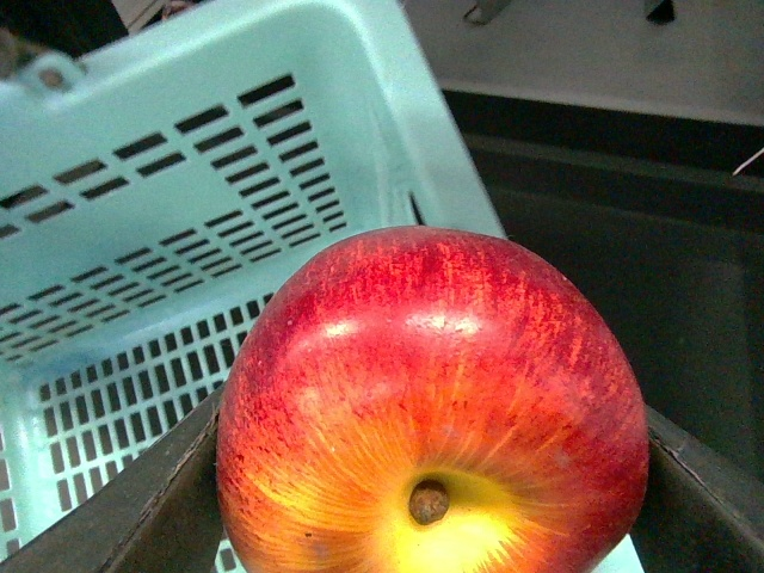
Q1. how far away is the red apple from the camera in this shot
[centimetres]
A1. 6.1

